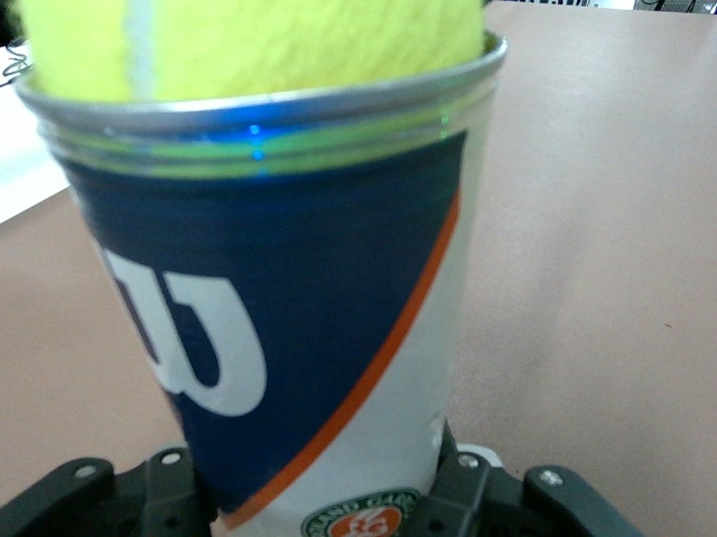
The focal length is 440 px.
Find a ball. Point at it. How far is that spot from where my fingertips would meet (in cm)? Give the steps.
Where the fingertips would meet: pixel (334, 437), depth ≈ 16.4 cm
Ball: pixel (259, 46), depth ≈ 5.7 cm
Ahead = object depth − fingertip depth = 5.7 − 16.4 = -10.7 cm
Right of the fingertips ≈ -0.3 cm
Down from the fingertips ≈ -9.2 cm
Straight-line distance = √(ahead² + right² + down²) = √((-10.7)² + (-0.3)² + (-9.2)²) = 14.1 cm
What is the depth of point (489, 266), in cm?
34.1
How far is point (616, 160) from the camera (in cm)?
45.0
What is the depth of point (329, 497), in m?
0.094
